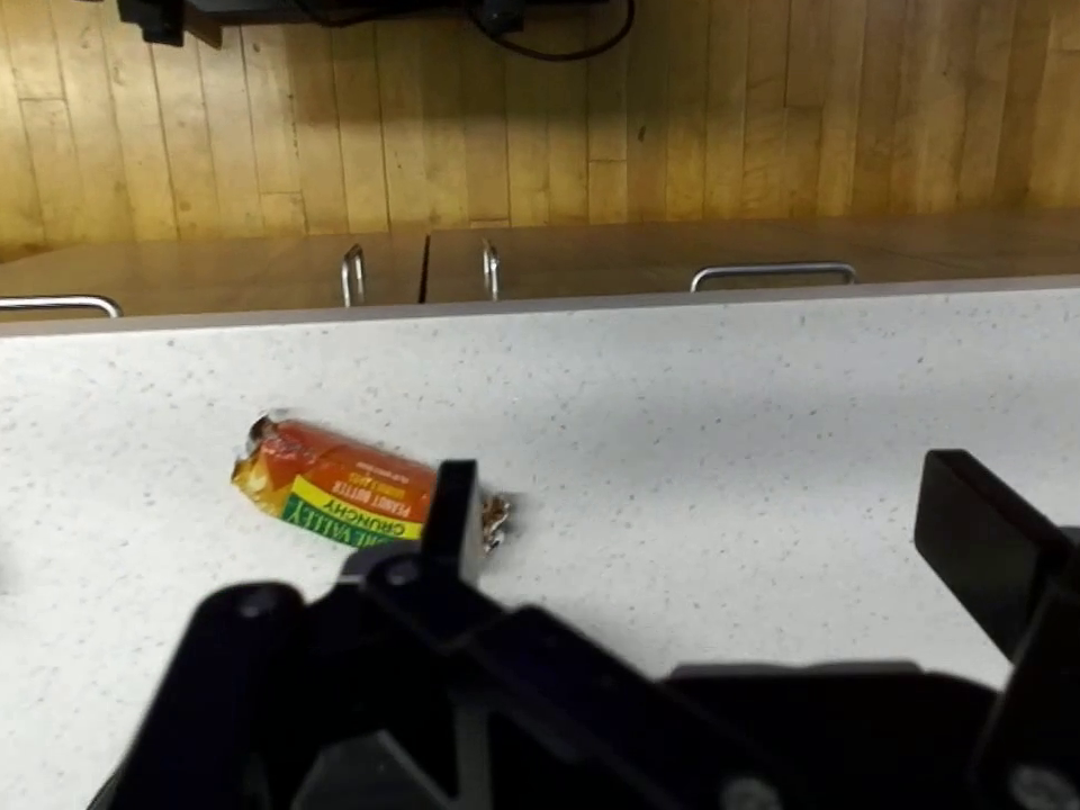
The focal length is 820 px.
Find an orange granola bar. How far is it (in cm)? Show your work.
Pixel: (341, 479)
Edge pixels: (316, 532), (349, 440)
Apparent size = sqrt((349 - 316)**2 + (532 - 440)**2) = 98 px
Real size ~ 4.2 cm
Depth = focal length * real size / apparent size = 820 * 4.2 / 98 = 35.1 cm
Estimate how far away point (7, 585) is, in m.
0.37
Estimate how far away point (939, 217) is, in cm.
120.2
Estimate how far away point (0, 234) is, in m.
1.14
